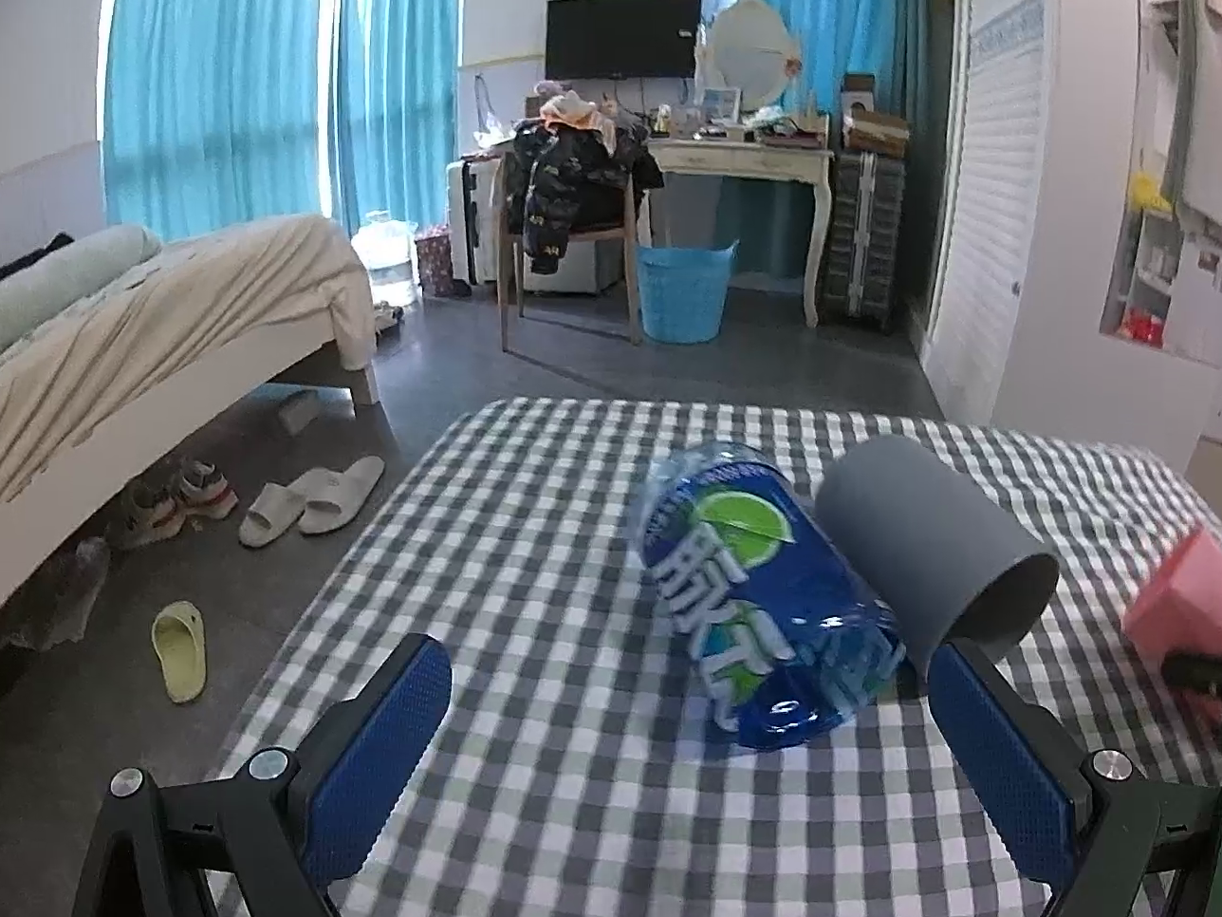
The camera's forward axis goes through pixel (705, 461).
In the camera's frame, with x right, y down, z forward, what is the (x, y, z) position of the grey cup in centimeters?
[9.1, 2.6, 20.0]
Camera-frame coordinates of the blue drink bottle (x right, y down, z forward), in centimeters?
[2.3, 3.6, 17.3]
